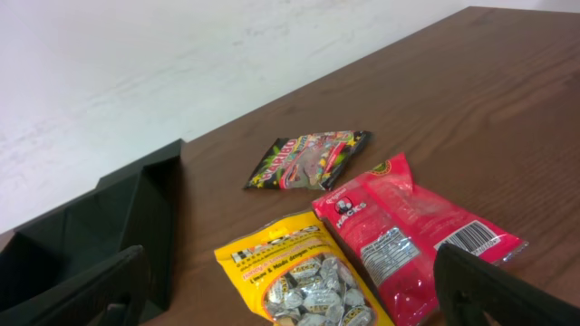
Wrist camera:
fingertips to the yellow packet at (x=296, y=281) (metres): 0.150
